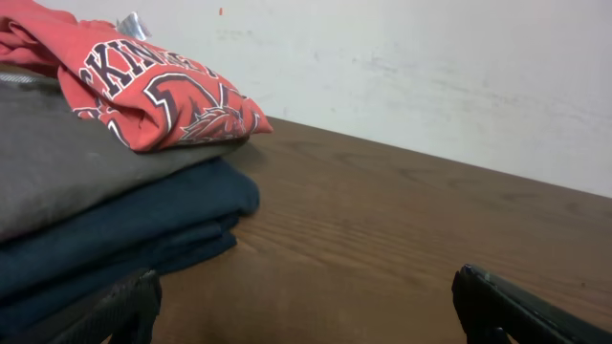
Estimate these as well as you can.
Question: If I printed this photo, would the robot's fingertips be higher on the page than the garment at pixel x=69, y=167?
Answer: Nope.

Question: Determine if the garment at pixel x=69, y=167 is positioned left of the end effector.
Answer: Yep.

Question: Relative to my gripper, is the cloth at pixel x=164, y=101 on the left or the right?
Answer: Hmm, left.

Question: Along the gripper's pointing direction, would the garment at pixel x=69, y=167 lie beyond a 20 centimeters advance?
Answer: Nope.

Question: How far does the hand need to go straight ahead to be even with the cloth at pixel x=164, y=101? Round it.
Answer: Still 18 centimeters.

